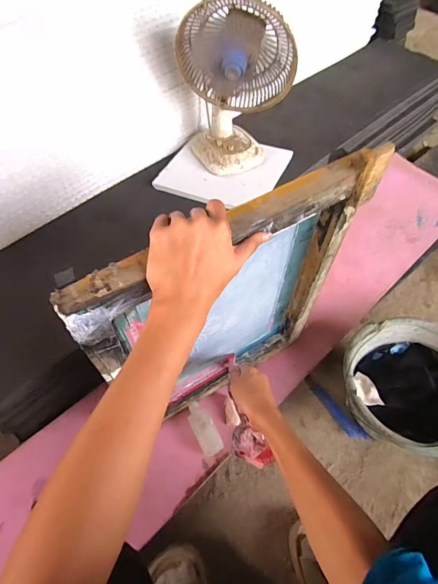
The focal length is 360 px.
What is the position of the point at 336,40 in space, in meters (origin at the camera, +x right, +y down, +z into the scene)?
(0.391, -0.833, 1.196)

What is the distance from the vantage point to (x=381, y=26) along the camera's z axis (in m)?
1.21

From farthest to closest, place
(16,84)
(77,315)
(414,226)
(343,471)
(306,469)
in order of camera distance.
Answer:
(414,226), (343,471), (16,84), (306,469), (77,315)

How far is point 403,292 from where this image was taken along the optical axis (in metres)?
0.91

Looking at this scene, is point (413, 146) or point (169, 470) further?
point (413, 146)

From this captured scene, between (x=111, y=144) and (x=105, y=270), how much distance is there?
1.879 feet

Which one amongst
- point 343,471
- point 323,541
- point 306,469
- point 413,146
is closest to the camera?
point 323,541

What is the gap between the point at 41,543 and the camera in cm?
22.1

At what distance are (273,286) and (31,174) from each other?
0.51m

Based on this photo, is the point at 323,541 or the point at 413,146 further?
the point at 413,146

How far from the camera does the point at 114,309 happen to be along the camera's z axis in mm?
323

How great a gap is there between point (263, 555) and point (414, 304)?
64.8 centimetres

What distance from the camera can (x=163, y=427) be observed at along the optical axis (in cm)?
66.8

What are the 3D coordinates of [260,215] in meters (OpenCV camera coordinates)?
(0.041, -0.075, 0.355)

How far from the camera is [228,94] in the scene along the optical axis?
2.492ft

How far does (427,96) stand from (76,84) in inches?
42.99

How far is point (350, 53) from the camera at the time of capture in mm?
1232

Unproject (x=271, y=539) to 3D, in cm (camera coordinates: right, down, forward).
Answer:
(9.2, 43.0, 63.4)

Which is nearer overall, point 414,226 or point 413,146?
point 414,226

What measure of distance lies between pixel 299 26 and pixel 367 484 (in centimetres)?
128.8

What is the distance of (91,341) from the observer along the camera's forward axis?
0.34 metres

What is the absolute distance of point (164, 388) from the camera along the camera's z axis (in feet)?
0.93

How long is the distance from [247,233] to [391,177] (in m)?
0.86
